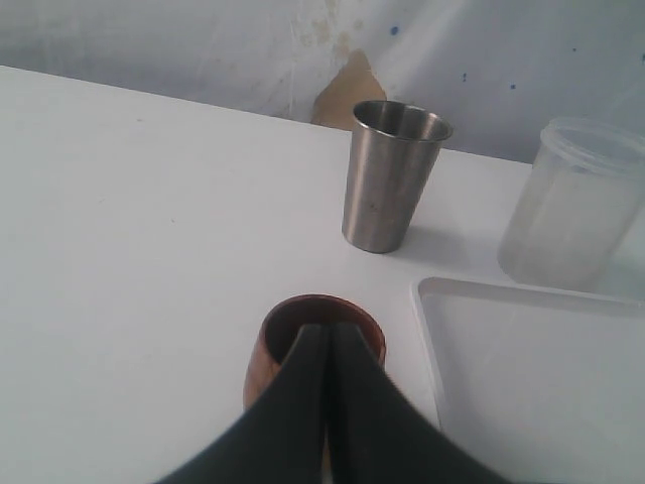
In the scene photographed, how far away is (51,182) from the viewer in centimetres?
49.3

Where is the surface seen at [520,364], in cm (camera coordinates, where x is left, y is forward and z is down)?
(-15.0, 37.6, 10.8)

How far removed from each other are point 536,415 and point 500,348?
6.0 cm

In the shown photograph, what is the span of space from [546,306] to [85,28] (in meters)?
0.73

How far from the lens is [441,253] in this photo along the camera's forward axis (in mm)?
494

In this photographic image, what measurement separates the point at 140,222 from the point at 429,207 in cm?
31.6

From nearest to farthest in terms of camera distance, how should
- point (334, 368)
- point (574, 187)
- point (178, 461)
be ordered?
point (334, 368) → point (178, 461) → point (574, 187)

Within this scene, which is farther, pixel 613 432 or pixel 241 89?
pixel 241 89

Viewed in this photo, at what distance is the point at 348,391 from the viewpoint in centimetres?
8.5

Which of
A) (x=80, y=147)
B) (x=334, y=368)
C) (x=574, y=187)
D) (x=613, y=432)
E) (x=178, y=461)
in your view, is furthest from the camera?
(x=80, y=147)

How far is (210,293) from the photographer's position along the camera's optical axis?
1.277ft

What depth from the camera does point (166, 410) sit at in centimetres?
29.8

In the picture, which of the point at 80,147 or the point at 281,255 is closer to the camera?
the point at 281,255

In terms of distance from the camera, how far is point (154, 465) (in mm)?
269

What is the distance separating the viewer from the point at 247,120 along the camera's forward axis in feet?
2.36

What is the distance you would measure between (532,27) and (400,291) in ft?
1.57

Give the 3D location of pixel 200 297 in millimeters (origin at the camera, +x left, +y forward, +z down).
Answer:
(93, 384, 60)

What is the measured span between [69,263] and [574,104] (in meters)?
0.70

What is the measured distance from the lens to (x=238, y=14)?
72.7 centimetres

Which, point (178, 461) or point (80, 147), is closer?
point (178, 461)

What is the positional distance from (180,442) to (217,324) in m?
0.10

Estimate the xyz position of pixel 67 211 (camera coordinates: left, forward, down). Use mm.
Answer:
(230, 454, -8)

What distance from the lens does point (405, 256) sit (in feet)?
1.57
